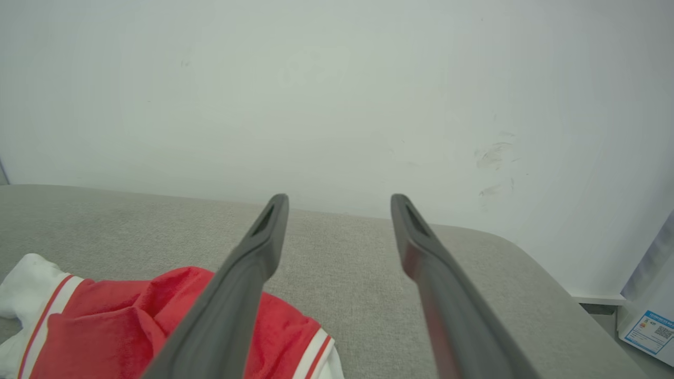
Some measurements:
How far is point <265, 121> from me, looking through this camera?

607 millimeters.

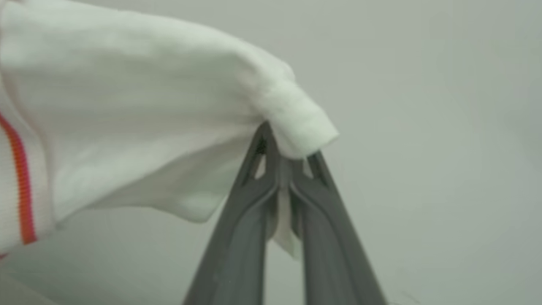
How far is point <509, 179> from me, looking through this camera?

491 millimeters.

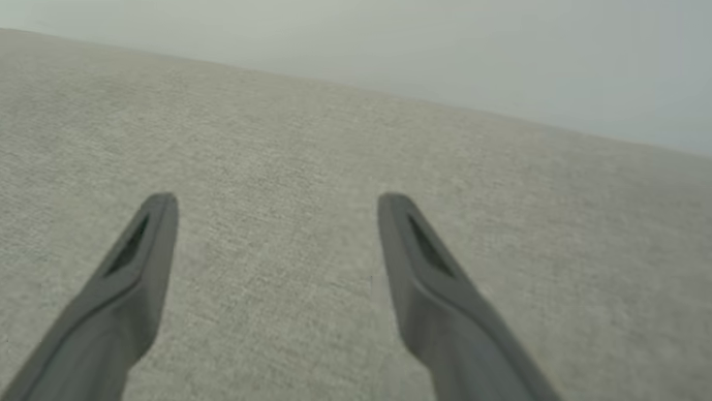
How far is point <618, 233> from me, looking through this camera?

222 millimeters.

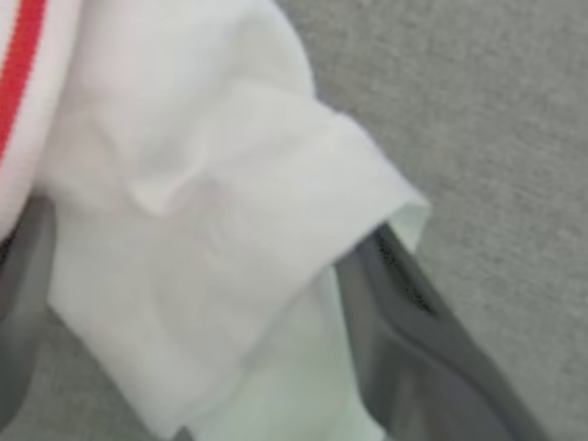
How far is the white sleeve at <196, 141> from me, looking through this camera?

104 millimeters.

